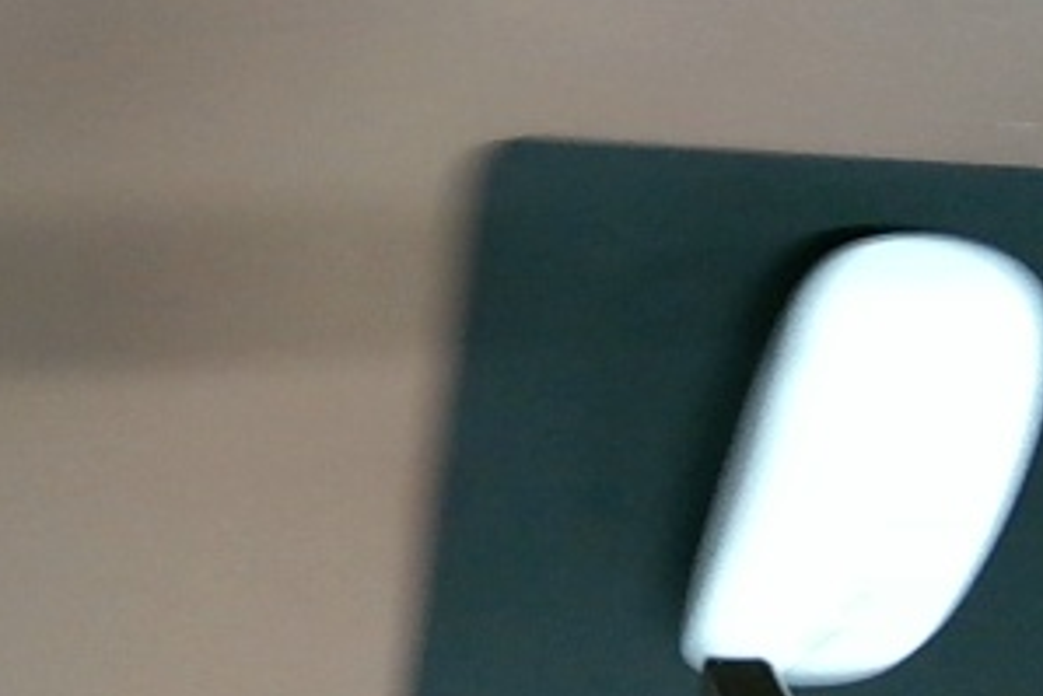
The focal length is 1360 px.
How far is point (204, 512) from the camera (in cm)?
29.7
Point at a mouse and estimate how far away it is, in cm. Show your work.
Position in the image: (897, 396)
Edge pixels: (739, 421), (1011, 512)
Span in pixels = √((1011 − 739)² + (512 − 421)²) = 287 px
Real span ≈ 6.3 cm
Depth = focal length × real span / span in pixels = 1360 × 6.3 / 287 = 29.9 cm
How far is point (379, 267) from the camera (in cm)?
28.0
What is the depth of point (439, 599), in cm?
31.1
